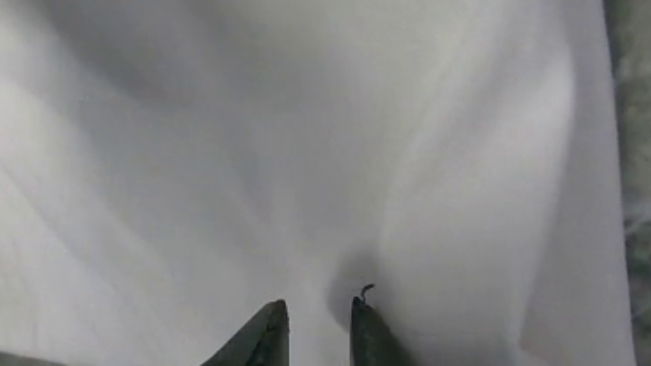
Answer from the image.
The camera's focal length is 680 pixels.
In the direction the fingers point, how far is the white cloth near <290, 61> ahead of the jaws?
Answer: 0.048 metres in the pointing direction.
Is the closest approach of the TCP's axis to the white cloth near <290, 61> within 0.02 metres? (yes/no)
Answer: no
